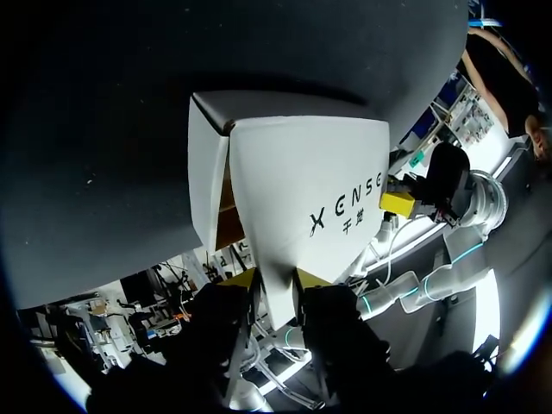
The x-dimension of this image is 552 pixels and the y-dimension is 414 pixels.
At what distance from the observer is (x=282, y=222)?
99 millimetres

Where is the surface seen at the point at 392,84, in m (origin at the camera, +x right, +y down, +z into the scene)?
(0.156, -0.161, 0.171)

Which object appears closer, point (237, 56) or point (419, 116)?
point (237, 56)

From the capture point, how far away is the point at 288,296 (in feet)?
0.424

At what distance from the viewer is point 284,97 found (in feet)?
0.331

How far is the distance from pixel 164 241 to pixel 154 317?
3938 millimetres

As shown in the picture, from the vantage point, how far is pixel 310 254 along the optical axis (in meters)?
0.131

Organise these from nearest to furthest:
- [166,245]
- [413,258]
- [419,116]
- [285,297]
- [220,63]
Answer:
1. [220,63]
2. [285,297]
3. [166,245]
4. [419,116]
5. [413,258]

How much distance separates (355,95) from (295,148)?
135mm

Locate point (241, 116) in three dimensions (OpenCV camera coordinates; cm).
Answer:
(-1.4, -3.4, 6.5)

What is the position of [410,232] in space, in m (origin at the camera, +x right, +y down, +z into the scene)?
(3.588, 0.804, 3.906)

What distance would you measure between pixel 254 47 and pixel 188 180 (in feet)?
0.341

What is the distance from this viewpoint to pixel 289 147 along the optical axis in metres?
0.084

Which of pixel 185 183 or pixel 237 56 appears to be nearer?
pixel 237 56

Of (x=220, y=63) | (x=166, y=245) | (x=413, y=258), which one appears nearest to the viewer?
(x=220, y=63)

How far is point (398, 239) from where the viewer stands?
4186mm

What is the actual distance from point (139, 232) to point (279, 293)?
0.450 feet

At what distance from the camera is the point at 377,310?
0.473 metres

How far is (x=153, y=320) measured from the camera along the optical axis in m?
2.415

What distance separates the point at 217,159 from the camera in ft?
0.239

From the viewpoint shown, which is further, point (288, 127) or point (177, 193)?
point (177, 193)

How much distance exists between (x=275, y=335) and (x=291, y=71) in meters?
1.056

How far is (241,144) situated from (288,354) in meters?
1.193
